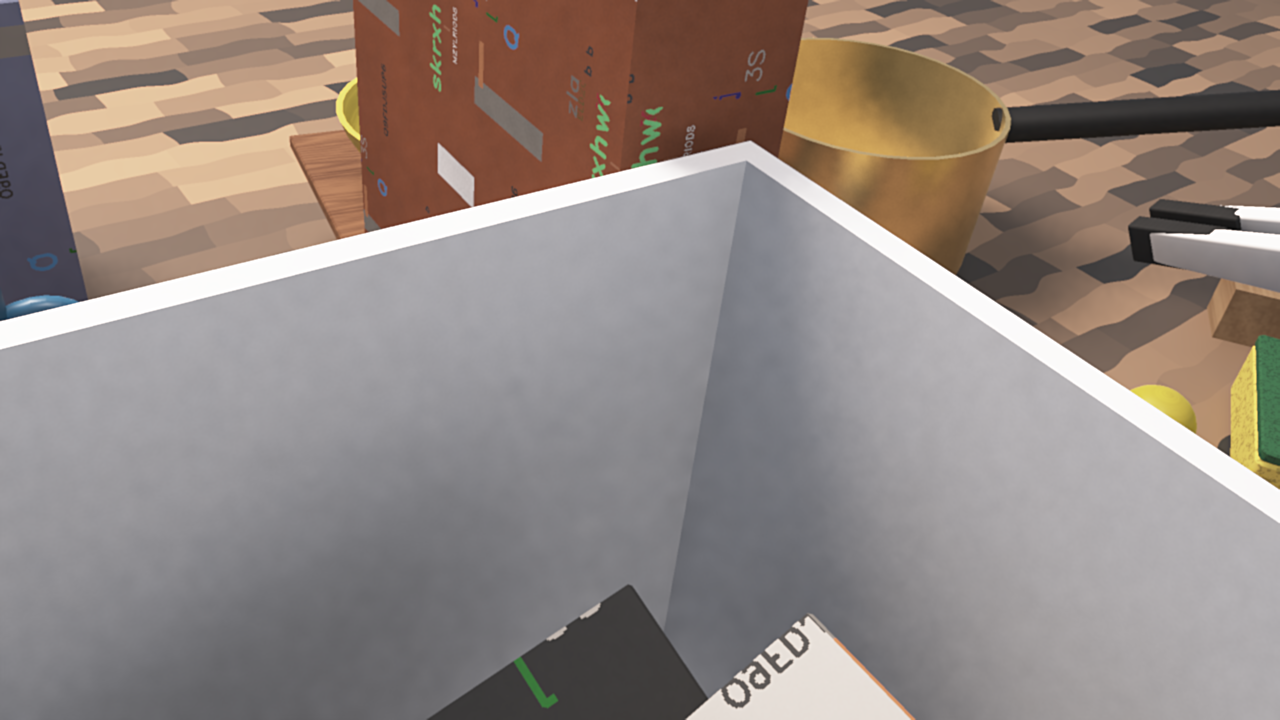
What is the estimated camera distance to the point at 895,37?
1.03m

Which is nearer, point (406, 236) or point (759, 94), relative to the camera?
point (406, 236)

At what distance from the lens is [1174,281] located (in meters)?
0.73

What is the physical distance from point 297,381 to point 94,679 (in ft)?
0.30

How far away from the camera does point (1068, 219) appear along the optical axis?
0.78 meters

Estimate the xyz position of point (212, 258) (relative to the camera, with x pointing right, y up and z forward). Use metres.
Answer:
(-0.240, 0.057, 0.636)

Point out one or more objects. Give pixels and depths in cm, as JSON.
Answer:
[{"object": "cube", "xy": [1243, 313], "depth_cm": 66.3}]

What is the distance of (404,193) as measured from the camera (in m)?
0.46

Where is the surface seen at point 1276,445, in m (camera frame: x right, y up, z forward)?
(0.301, -0.040, 0.535)

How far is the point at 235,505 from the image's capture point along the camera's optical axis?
27.3cm

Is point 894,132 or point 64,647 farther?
point 894,132

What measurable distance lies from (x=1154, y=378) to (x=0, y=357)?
23.14 inches

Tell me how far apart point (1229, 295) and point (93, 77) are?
0.76m

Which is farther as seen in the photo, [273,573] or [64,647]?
[273,573]

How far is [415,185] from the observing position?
0.45 meters

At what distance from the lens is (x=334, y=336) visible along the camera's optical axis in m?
0.26

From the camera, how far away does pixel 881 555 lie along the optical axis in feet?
1.03

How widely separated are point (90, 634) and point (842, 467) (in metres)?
0.20
